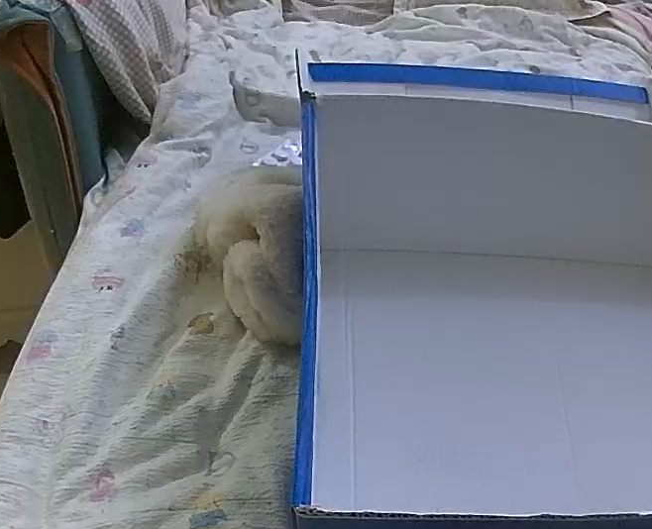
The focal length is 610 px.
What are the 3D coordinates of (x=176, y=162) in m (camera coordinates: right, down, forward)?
(-0.142, -0.102, 0.578)

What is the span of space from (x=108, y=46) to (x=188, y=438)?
42.1cm

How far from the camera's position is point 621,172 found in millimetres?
354

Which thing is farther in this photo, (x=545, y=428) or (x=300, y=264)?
(x=300, y=264)

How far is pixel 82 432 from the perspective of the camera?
0.336 meters

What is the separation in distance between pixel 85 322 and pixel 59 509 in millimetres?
141

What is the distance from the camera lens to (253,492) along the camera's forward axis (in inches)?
11.93

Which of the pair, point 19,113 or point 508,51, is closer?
point 19,113

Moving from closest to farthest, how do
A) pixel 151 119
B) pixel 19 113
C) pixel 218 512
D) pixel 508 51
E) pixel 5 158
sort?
1. pixel 218 512
2. pixel 19 113
3. pixel 151 119
4. pixel 5 158
5. pixel 508 51

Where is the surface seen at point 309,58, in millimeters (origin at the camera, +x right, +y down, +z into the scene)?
(-26, -345, 978)

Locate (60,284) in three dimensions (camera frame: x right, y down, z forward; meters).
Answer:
(-0.201, 0.008, 0.437)

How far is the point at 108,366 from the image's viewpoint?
36.8cm

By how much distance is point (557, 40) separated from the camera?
1.087 meters

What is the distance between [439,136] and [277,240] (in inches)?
4.67

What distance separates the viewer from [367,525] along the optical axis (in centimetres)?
18.9

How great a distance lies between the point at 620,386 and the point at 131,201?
0.409m

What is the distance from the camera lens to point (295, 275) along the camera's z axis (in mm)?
379

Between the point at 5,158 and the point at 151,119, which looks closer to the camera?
the point at 151,119

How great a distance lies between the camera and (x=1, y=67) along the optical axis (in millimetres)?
509

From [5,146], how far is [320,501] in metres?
0.641

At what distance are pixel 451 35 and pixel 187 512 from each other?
0.956 m

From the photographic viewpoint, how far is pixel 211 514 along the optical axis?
0.292 meters

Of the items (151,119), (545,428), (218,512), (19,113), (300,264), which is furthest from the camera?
(151,119)
